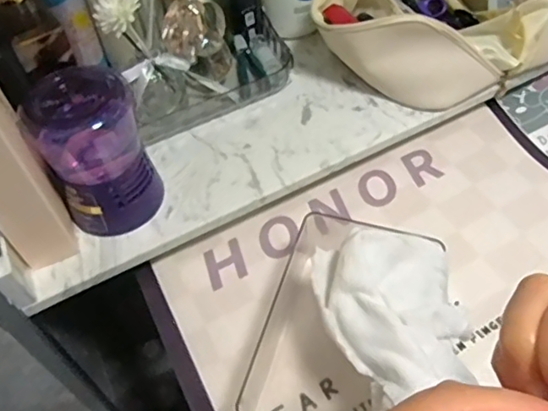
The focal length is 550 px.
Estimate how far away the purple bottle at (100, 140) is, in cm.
48.1
